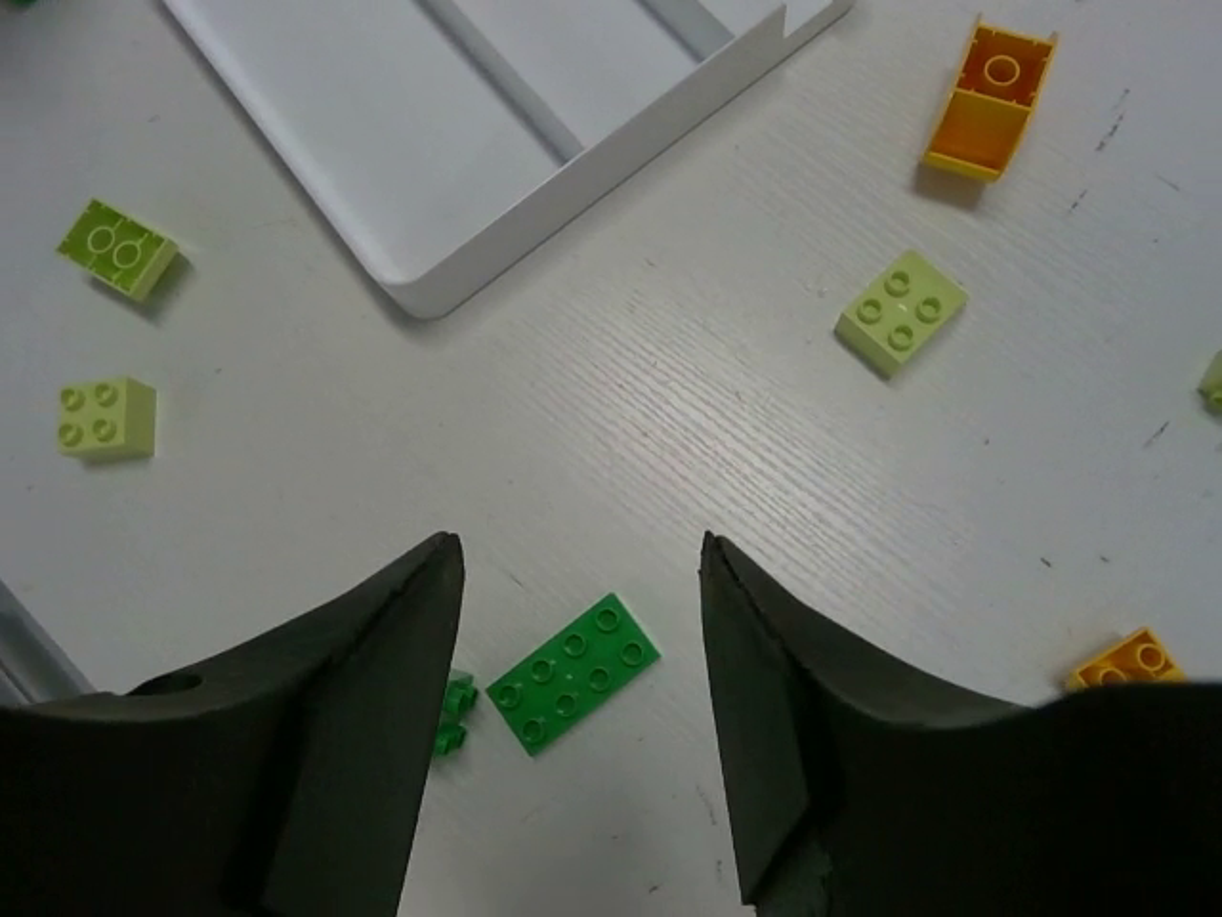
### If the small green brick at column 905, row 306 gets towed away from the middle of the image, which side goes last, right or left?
left

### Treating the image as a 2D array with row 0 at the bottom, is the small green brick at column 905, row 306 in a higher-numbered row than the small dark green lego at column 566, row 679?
yes

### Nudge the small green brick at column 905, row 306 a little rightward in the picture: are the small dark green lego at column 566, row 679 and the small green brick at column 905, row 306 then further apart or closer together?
further apart

